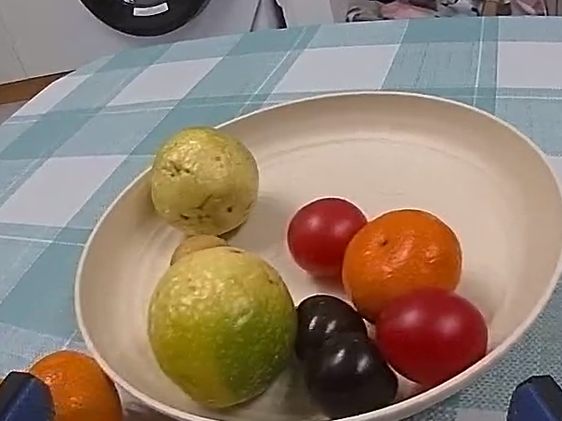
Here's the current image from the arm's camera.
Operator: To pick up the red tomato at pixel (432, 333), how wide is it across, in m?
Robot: 0.029 m.
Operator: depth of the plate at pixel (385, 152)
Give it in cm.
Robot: 27.7 cm.
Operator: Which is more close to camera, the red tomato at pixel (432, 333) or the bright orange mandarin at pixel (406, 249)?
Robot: The red tomato.
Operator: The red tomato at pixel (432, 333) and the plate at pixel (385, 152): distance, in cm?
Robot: 14.3 cm.
